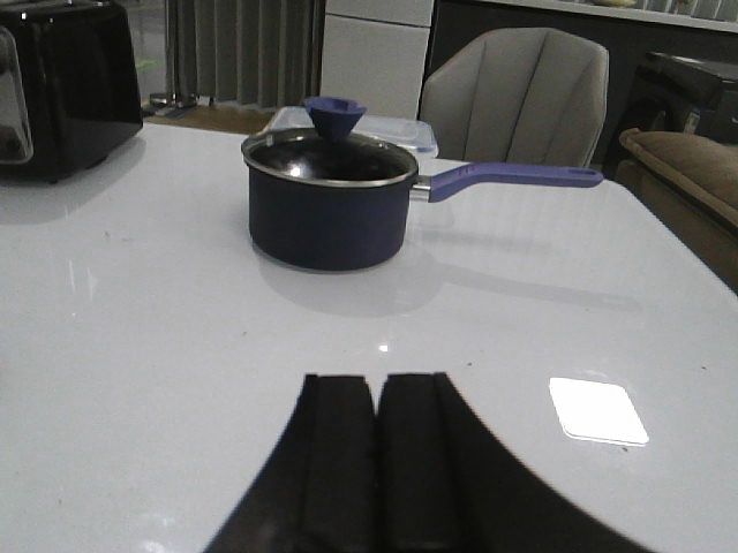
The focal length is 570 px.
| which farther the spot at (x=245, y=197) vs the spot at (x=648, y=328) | spot at (x=245, y=197) |
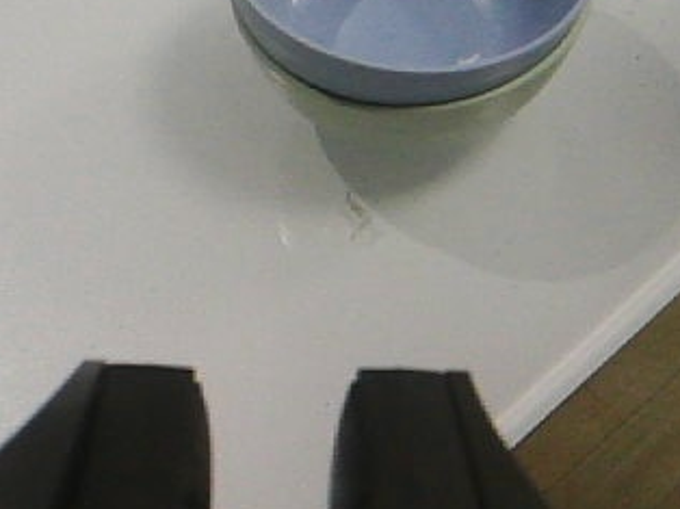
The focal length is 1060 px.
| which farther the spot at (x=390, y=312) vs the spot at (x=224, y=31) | spot at (x=224, y=31) |
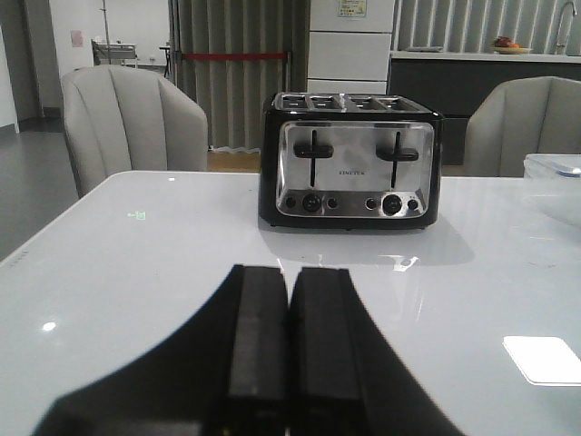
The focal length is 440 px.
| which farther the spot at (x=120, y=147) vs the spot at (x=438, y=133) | spot at (x=120, y=147) |
